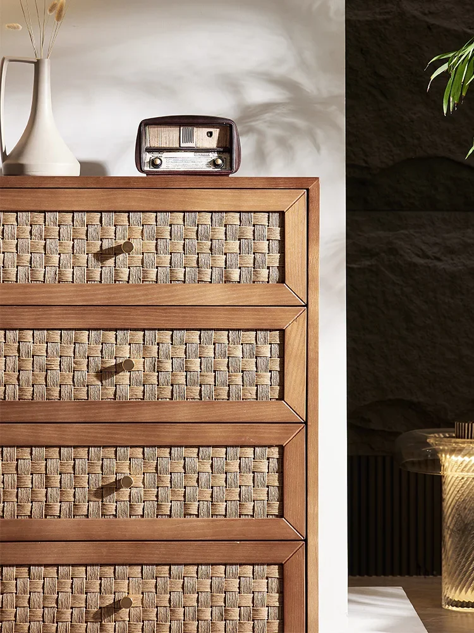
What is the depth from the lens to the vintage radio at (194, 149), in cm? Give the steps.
Opposite edges: (135, 146), (240, 147)
Physical size across the view ≈ 18.9 cm
Size in pixels = √((240 - 135)² + (147 - 146)²) = 105 px
Focal length ≈ 1380 px
Distance = focal length × physical size / size in pixels = 1380 × 18.9 / 105 = 248.4 cm
